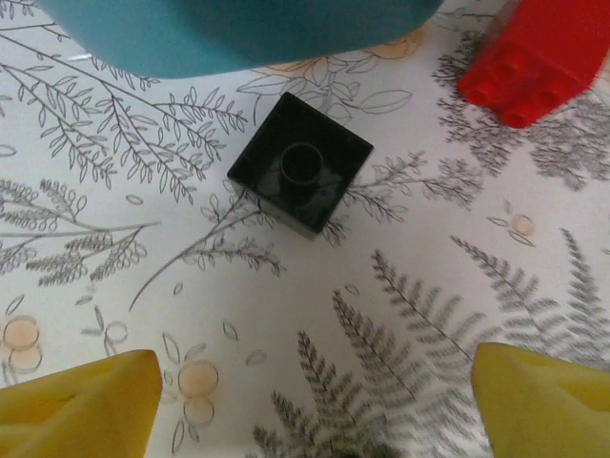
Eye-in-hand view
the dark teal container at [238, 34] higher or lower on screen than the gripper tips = higher
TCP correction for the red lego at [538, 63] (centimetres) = right by 6.8 and up by 6.8
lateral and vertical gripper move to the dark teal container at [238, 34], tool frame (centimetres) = left by 2.2 and up by 7.6
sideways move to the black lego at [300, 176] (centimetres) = left by 0.4
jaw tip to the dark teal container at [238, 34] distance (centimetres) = 9.3
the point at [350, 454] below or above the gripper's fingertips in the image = below
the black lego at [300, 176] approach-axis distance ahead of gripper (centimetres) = 3.9
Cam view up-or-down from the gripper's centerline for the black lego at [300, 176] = up
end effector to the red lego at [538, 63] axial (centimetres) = 5.4
